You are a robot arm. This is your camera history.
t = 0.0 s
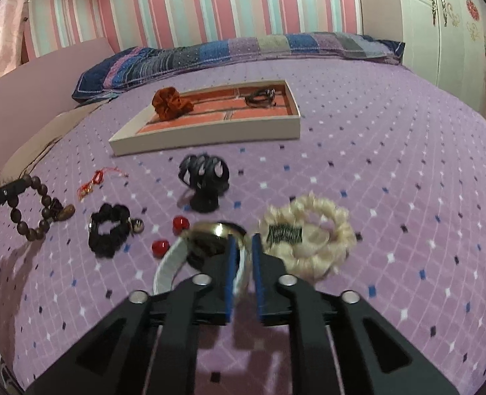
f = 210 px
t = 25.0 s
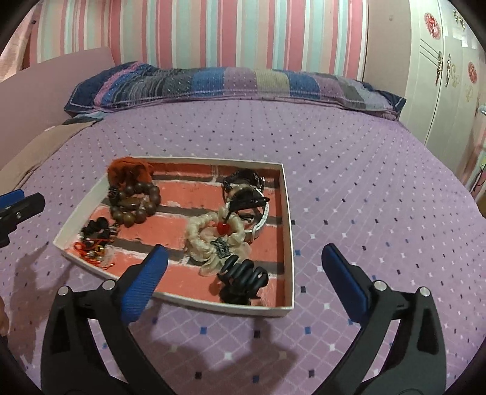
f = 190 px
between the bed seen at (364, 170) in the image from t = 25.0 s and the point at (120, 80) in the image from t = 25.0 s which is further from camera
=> the point at (120, 80) in the image from t = 25.0 s
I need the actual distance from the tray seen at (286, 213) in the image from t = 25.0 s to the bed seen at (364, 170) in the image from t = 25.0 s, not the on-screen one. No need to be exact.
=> 293 mm
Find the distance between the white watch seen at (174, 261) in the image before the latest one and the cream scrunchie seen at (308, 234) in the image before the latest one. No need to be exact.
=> 101 mm
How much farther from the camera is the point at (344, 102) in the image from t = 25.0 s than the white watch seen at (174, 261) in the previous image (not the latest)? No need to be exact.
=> 716 mm
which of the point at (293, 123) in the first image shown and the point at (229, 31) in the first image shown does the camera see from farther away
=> the point at (229, 31) in the first image shown
